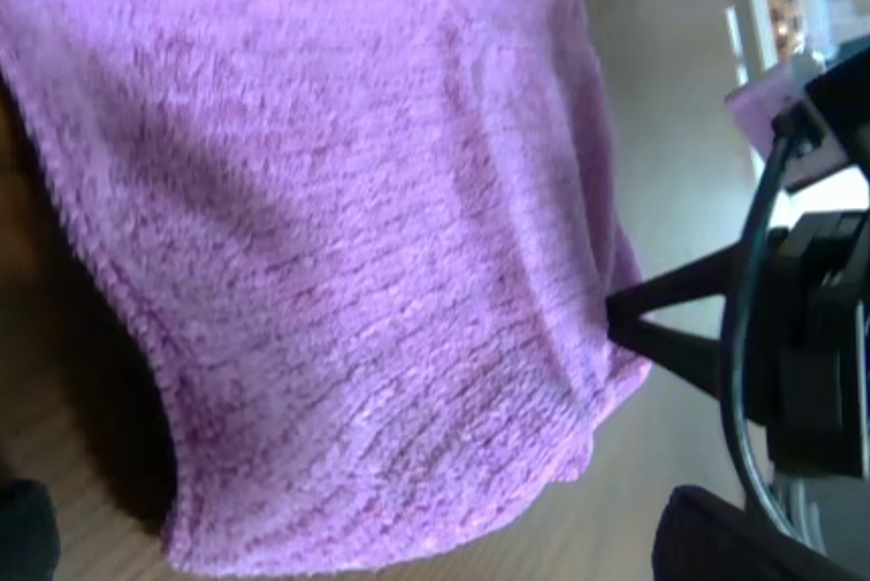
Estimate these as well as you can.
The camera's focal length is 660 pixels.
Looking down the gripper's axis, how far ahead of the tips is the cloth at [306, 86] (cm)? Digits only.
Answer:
8.9
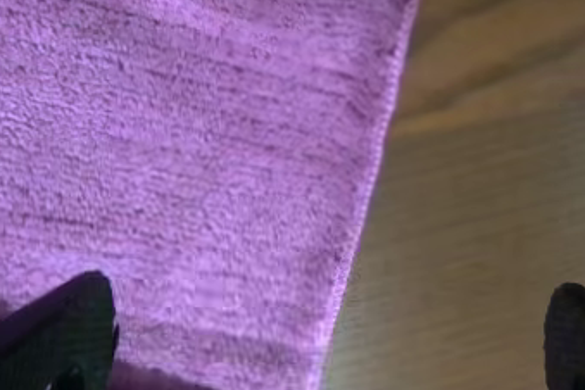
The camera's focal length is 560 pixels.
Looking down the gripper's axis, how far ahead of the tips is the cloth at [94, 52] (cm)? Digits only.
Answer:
8.3
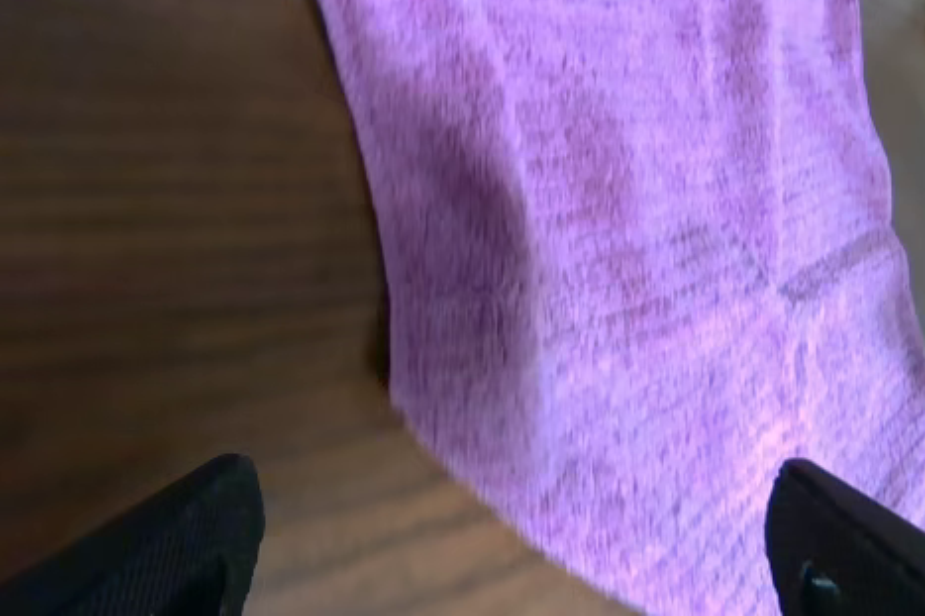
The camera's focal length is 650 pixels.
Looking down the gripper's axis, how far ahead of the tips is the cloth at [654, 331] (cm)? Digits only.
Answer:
8.8
